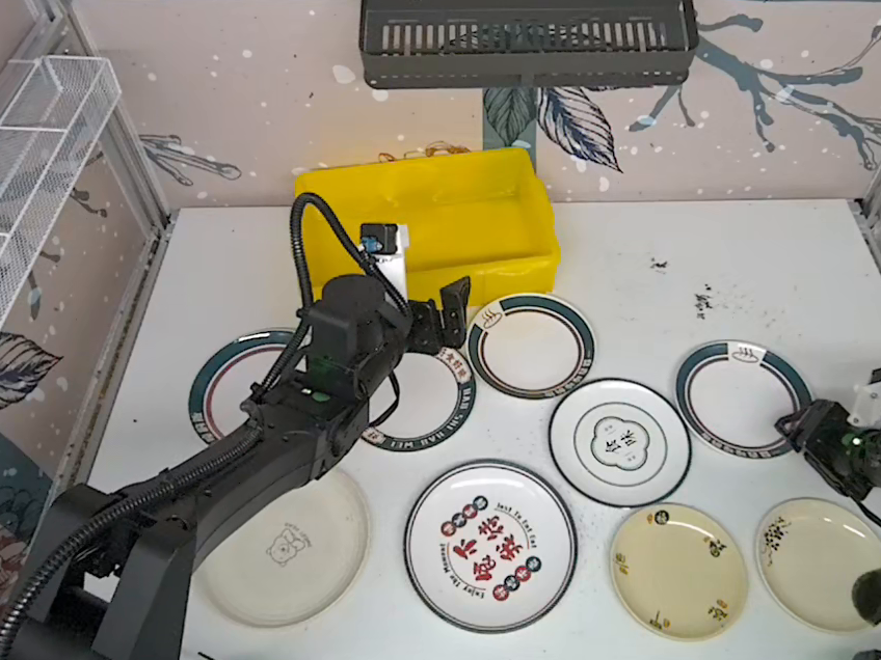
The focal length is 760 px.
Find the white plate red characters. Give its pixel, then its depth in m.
(490, 546), 0.880 m
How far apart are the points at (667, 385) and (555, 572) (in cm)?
30.4
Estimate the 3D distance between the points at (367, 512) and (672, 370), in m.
0.451
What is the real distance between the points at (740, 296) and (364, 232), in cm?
63.4
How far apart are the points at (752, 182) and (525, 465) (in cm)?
63.5
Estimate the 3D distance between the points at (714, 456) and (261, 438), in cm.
59.4
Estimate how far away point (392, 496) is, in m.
0.923
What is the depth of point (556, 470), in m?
0.933
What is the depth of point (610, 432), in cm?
97.7
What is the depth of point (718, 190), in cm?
128.4
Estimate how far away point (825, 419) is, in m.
0.838
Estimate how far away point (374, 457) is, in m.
0.955
